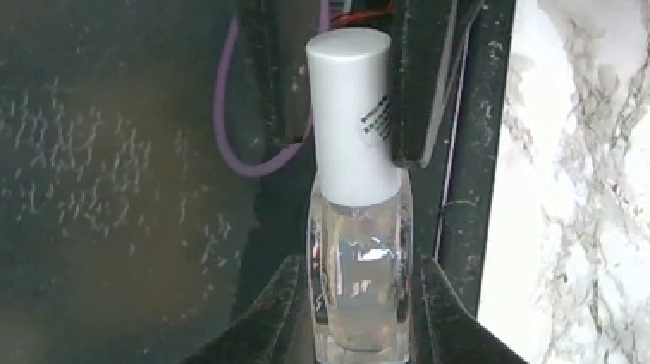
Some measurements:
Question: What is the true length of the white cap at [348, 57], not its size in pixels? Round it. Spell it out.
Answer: three centimetres

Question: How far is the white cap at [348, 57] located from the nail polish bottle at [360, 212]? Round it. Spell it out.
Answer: three centimetres

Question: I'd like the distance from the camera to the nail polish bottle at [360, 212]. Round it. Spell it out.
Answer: thirteen centimetres

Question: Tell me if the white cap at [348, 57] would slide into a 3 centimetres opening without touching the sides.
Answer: yes

